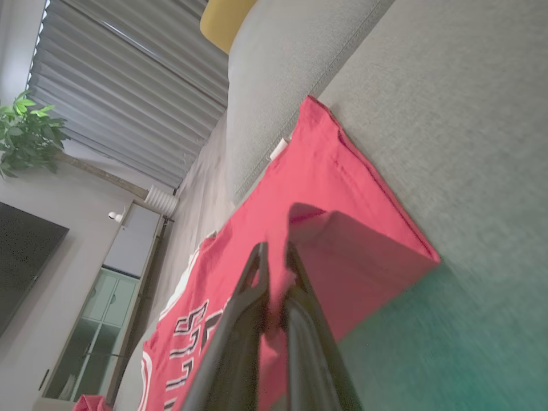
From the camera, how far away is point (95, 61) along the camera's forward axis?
122.53 inches

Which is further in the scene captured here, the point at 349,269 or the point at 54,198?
the point at 54,198

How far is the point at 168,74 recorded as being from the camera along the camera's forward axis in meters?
3.283

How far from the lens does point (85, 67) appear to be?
10.275 feet

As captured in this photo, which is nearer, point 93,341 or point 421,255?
point 421,255

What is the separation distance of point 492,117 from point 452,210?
4.9cm

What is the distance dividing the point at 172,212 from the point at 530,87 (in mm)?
3472

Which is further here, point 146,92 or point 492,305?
point 146,92

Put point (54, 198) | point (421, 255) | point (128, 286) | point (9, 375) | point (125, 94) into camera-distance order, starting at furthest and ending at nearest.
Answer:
point (125, 94) > point (54, 198) > point (128, 286) > point (9, 375) > point (421, 255)

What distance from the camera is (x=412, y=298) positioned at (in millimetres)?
126

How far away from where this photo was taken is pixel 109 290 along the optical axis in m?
2.092

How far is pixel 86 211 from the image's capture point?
289.0 centimetres

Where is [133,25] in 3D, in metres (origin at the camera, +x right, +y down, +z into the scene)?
(-1.445, -1.849, 2.982)

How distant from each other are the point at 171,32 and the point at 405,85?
11.631 feet

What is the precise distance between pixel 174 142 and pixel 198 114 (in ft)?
1.638

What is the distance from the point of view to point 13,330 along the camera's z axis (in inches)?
70.81

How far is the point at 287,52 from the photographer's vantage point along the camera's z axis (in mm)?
611

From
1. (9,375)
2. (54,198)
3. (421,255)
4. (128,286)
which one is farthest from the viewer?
(54,198)

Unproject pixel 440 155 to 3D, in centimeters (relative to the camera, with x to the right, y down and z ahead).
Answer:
(8.6, -2.6, 14.8)

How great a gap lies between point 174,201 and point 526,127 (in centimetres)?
353.1

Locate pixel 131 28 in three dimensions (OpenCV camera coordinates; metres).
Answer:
(-1.473, -1.832, 2.990)

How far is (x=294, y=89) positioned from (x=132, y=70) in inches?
133.34

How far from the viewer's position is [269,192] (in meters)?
0.294
